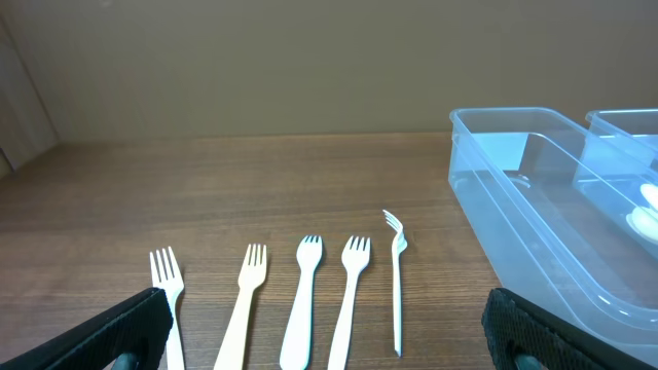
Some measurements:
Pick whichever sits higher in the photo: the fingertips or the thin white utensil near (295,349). The fingertips.
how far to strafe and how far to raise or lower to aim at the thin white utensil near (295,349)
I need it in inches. Left 1.0 inches and down 6.2 inches.
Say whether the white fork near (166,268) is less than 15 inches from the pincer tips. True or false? True.
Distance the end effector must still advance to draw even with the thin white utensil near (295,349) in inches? 4.2 inches.
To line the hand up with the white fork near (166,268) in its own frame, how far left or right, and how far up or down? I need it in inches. Left 6.7 inches and down 6.2 inches.
